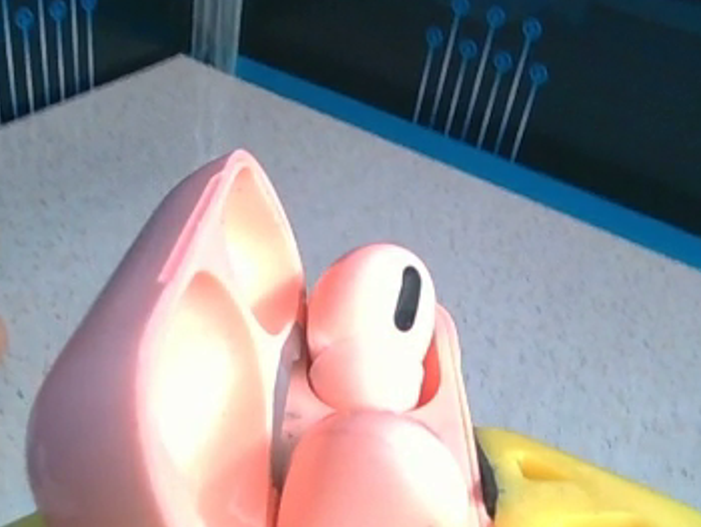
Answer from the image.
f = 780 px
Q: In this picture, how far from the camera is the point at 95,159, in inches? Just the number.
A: 25.7
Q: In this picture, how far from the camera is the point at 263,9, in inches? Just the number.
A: 33.1
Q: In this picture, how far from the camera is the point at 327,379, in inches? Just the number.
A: 3.0
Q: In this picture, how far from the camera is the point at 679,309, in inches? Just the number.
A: 23.9
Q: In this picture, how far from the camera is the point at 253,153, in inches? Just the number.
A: 27.6
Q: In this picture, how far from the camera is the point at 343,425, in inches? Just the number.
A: 2.4
